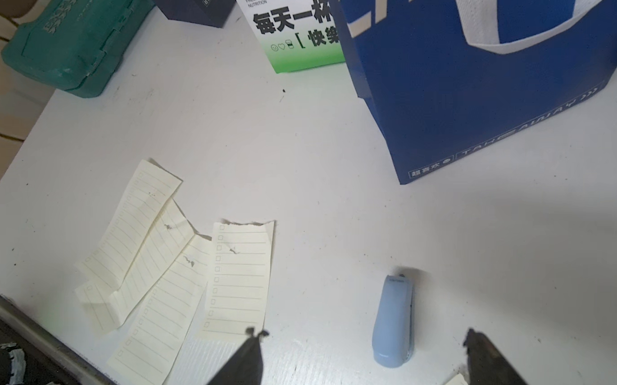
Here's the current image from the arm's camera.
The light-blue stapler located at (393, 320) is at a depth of 8.7 in.
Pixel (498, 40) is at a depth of 6.5 in.
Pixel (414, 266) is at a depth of 10.0 in.
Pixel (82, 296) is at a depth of 15.9 in.
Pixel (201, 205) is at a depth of 14.8 in.
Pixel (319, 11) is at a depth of 11.5 in.
